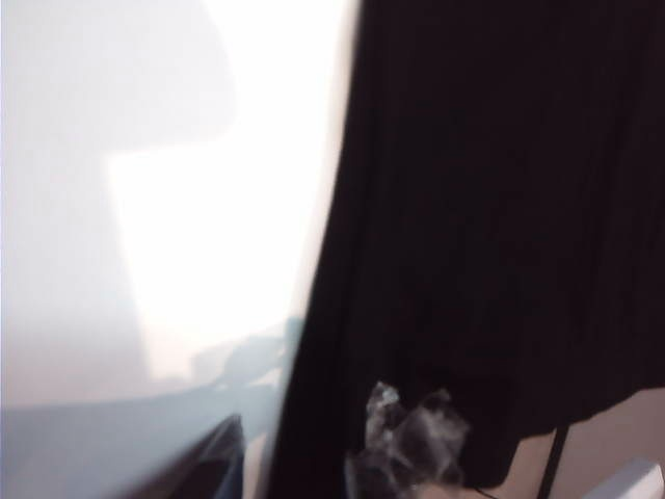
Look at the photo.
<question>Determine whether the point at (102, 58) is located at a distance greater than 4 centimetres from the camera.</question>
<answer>yes</answer>
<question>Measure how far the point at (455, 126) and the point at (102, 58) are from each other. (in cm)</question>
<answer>8.9 centimetres</answer>
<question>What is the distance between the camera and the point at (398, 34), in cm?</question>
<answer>11.1 centimetres</answer>
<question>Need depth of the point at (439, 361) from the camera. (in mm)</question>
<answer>146 millimetres</answer>
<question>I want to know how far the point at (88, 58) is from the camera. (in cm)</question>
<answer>7.4 centimetres</answer>
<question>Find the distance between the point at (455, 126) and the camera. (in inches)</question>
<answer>5.1 inches</answer>
